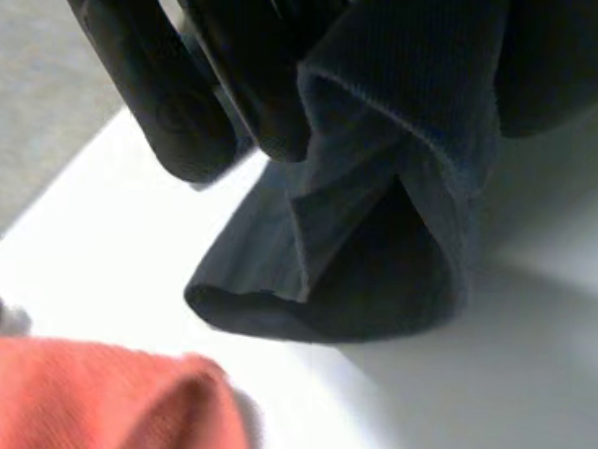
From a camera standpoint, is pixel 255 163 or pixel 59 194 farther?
pixel 59 194

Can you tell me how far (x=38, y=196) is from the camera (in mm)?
678

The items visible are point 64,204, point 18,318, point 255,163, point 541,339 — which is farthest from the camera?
point 64,204

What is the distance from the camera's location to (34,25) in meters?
0.636

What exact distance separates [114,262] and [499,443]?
0.303m

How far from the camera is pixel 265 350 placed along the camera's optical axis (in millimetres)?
263

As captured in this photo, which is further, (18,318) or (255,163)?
(18,318)

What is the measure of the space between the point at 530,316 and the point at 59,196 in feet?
1.720

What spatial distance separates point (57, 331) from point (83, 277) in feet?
0.139

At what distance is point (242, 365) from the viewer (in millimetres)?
266

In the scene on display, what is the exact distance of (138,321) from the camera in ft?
1.155

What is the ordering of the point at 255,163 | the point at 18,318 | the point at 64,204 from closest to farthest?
1. the point at 255,163
2. the point at 18,318
3. the point at 64,204

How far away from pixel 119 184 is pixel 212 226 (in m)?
0.187

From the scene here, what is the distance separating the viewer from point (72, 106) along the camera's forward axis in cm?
67.1

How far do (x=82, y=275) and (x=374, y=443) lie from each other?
0.974 ft

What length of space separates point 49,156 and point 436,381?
22.34 inches

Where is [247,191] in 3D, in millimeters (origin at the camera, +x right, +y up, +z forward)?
(-28, 19, 363)

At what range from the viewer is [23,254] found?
57.4 cm

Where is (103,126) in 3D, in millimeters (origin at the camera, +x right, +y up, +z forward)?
(-205, 105, 689)

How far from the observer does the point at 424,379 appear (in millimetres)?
206

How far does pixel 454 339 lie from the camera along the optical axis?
20.8cm

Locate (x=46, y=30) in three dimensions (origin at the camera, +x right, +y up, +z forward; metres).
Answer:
(-0.248, 0.193, 0.641)
